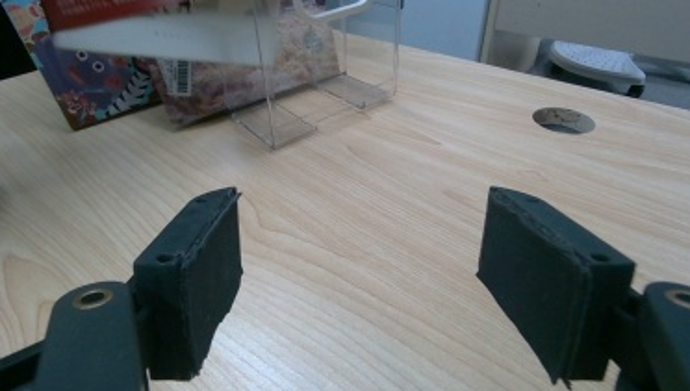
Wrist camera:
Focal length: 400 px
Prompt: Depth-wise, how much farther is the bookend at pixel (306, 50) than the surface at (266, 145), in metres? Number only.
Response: 0.070

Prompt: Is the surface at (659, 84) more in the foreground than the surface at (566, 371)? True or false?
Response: False

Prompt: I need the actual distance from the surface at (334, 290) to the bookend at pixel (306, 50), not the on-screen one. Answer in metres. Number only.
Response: 0.276

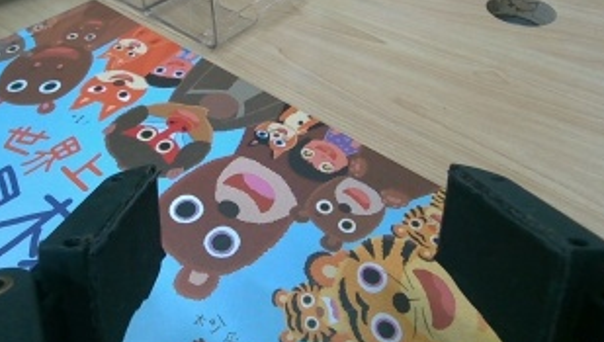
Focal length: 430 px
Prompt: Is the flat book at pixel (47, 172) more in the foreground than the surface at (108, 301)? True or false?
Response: False

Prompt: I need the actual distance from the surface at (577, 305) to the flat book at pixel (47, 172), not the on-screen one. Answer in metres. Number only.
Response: 0.158

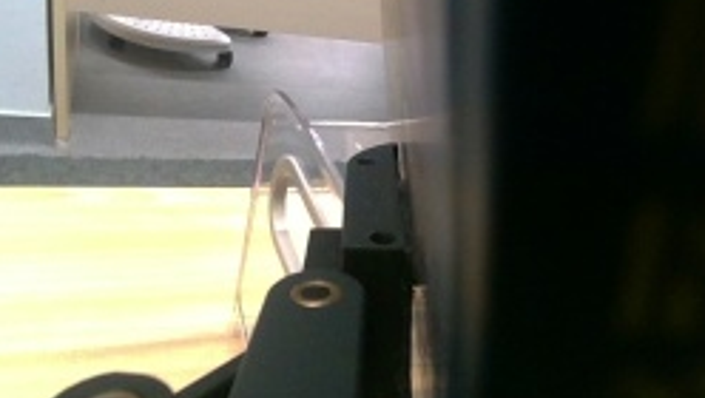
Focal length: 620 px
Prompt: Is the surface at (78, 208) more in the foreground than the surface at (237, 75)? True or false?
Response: True

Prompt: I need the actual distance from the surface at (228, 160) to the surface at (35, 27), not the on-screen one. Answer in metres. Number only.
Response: 0.511

